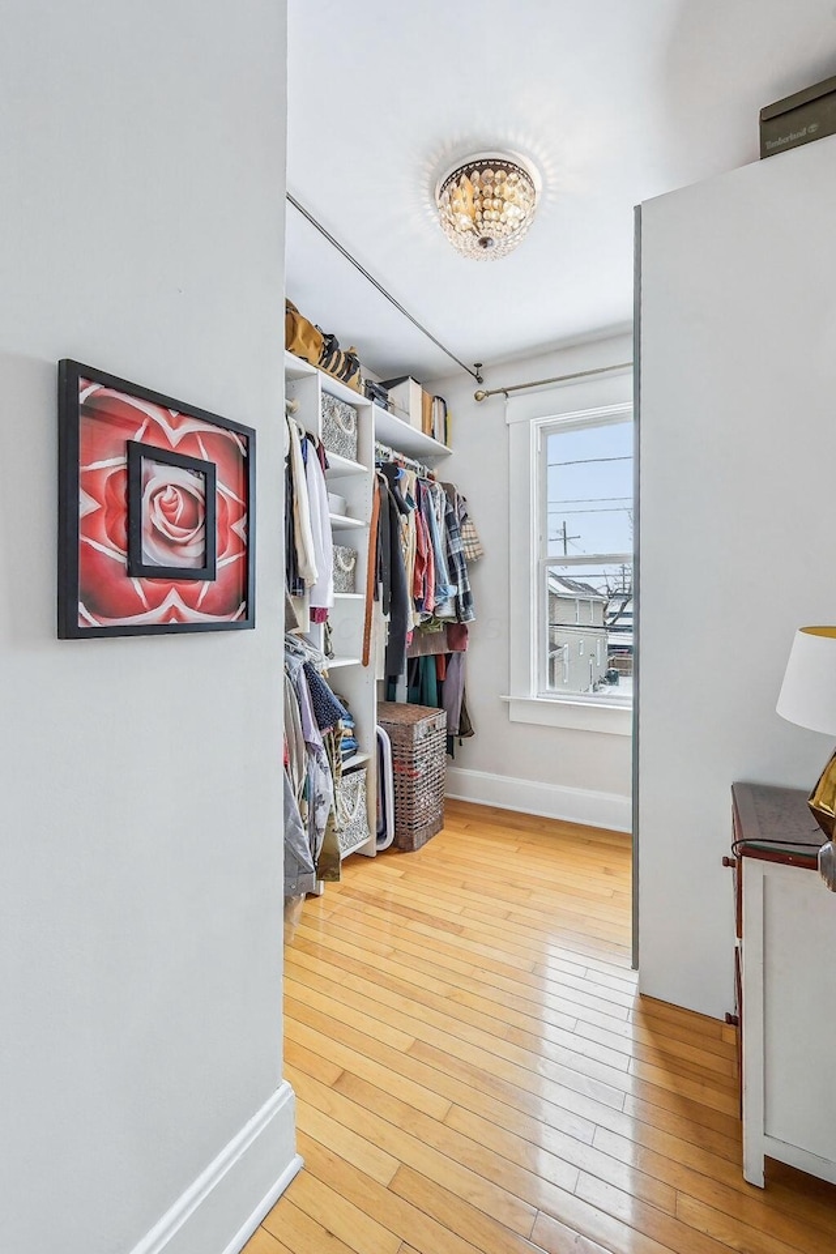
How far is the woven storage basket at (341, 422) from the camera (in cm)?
240.6
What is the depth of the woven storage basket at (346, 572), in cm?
249.2
